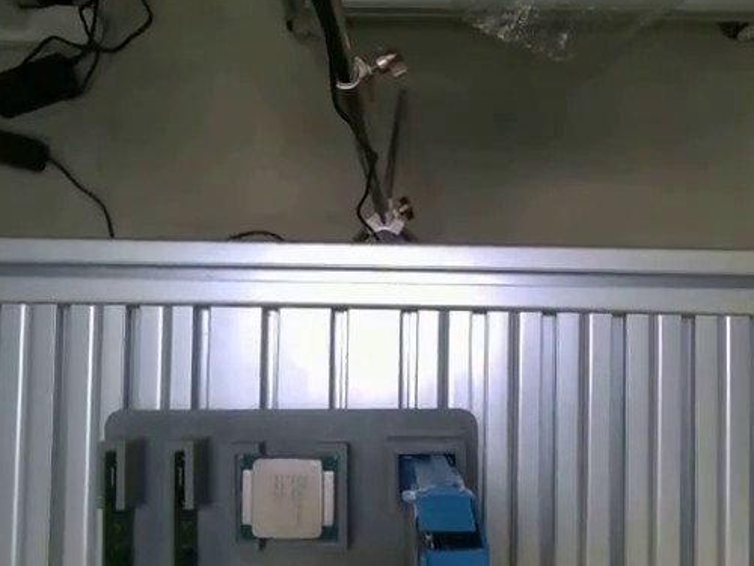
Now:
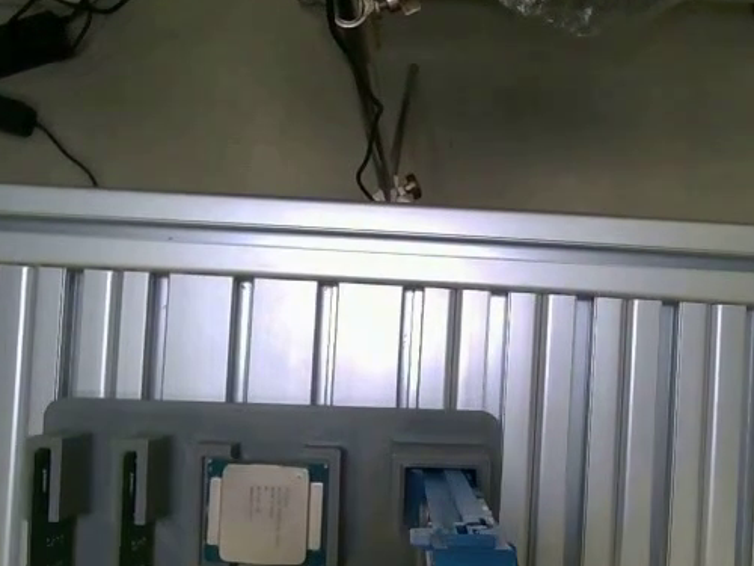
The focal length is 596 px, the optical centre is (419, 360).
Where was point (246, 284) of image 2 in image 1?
[272, 312]
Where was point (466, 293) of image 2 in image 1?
[452, 313]
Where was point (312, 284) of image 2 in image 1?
[326, 310]
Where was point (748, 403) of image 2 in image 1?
[687, 395]
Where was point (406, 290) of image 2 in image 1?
[403, 312]
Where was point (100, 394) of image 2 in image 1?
[156, 406]
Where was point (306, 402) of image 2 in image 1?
[325, 406]
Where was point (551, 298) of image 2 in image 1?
[521, 314]
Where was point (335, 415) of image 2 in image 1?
[341, 417]
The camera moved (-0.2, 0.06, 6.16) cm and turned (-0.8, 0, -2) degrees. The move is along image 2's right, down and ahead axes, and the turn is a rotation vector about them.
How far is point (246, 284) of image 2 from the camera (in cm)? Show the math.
Same point in image 1: (272, 312)
Lens distortion: small
Without the rotation = (272, 312) rotated by (0.8, 0, 2) degrees = (274, 299)
Disparity in x = 274 - 246 = 28 px
Pixels from centre = 274 - 419 = -145 px
Depth = (focal length * move right - pixels from centre * move ahead) / disparity = (596 * (-0.2) - (-145) * 6.16) / 28 = (-119.2 - (-893.2)) / 28 = 774 / 28 = 27.6 cm
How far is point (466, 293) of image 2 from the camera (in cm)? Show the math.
Same point in image 1: (452, 313)
Lens distortion: small
Without the rotation = (452, 313) rotated by (0.8, 0, 2) degrees = (454, 306)
Disparity in y = 306 - 293 = 13 px
Pixels from centre = 306 - 360 = -54 px
Depth = (focal length * move down - pixels from centre * move ahead) / disparity = (596 * 0.06 - (-54) * 6.16) / 13 = (35.76 - (-332.64)) / 13 = 368.4 / 13 = 28.3 cm
